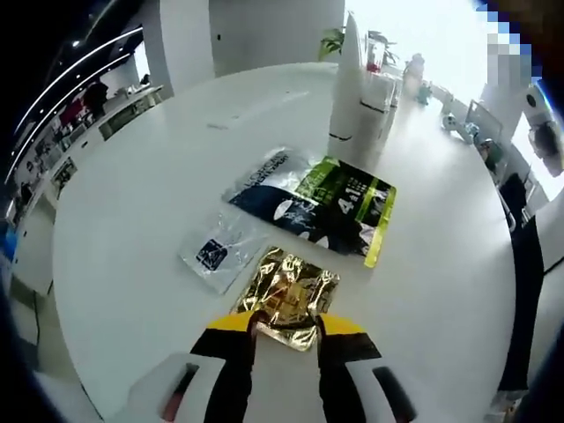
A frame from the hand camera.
**Would you say the crumpled gold foil sachet at (286, 294) is behind the dark label at (215, 252), depth-wise, from the camera's view? True or false?**
False.

**From the camera's point of view, is the round white table at (132, 203) more than 370 mm away? True or false?**
False.

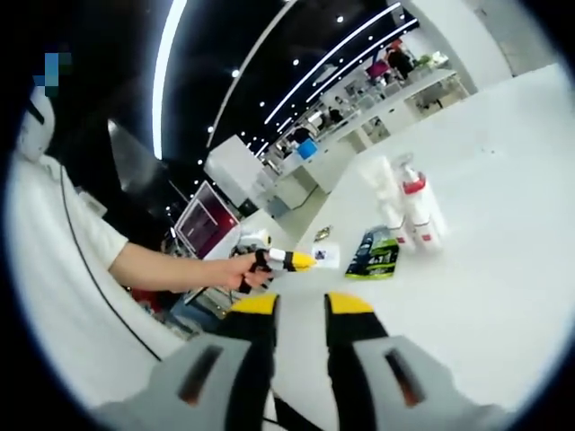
**Would you say the green packet at (371, 255) is behind the spot at (313, 371), depth-wise, from the camera's view? True or false?**
True.

**From the camera's point of view, is the spot at (246, 61) more than 1500 mm away? True or false?**
True.

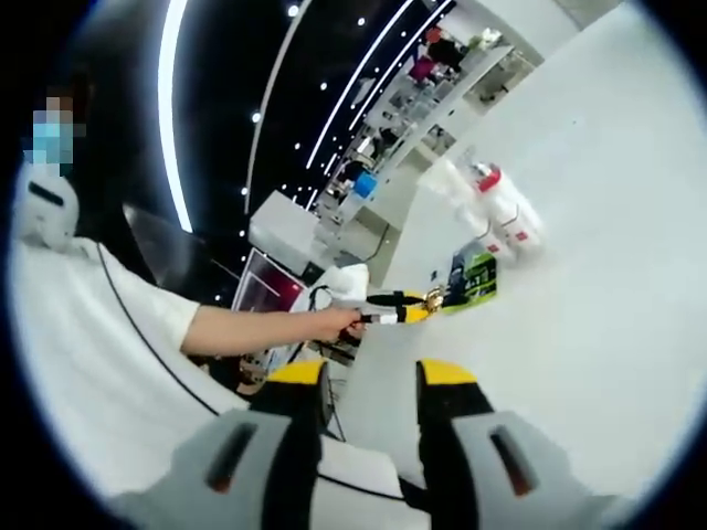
**Would you say the spot at (336, 431) is behind the spot at (546, 155), depth-wise, from the camera's view? True or false?**
True.

**From the camera's point of view, is the green pouch at (475, 282) more than 660 mm away? True or false?**
False.

